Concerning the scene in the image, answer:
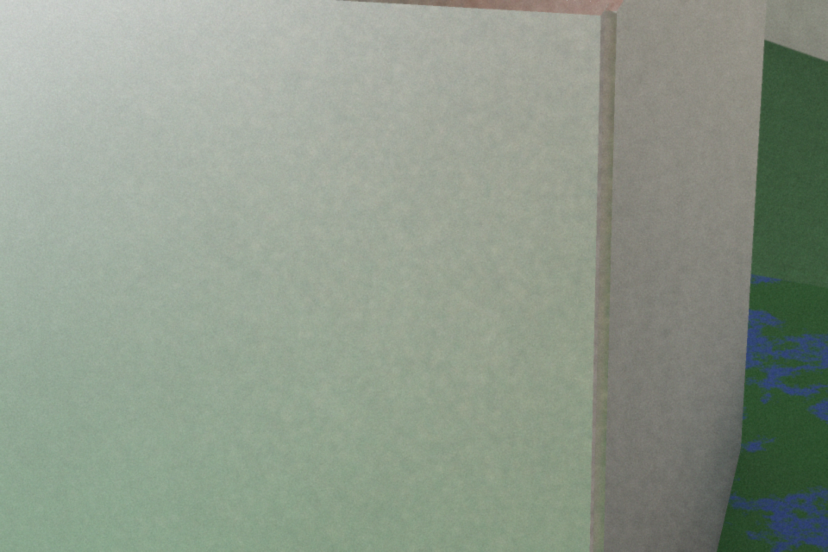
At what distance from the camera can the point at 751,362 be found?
1.280 metres

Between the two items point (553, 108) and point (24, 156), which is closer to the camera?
point (553, 108)

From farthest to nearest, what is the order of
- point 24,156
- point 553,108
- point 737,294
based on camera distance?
point 737,294 > point 24,156 > point 553,108

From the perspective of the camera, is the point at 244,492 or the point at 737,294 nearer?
the point at 244,492

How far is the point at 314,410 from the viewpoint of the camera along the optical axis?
628 mm

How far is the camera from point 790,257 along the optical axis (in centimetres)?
326.5

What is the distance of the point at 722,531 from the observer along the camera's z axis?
3.575ft

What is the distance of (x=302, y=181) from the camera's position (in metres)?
0.595

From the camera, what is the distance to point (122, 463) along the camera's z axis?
658mm

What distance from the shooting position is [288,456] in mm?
639

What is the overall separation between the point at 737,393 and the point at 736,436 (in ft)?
0.117

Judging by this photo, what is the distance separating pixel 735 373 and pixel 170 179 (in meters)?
0.548

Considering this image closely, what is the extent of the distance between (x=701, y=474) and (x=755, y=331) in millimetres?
398

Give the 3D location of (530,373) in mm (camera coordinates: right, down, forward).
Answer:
(36, 31, 602)

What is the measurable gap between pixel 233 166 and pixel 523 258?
95 millimetres

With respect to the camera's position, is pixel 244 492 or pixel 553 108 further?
pixel 244 492

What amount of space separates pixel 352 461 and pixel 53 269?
4.61 inches

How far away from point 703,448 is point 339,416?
353 mm

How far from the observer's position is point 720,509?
1070 mm

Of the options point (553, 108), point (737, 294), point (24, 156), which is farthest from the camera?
point (737, 294)

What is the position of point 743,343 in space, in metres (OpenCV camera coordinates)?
(0.192, 0.039, 1.118)

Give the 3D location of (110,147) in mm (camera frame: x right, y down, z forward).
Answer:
(-96, -41, 608)

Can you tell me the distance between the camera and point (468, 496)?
62.6 cm
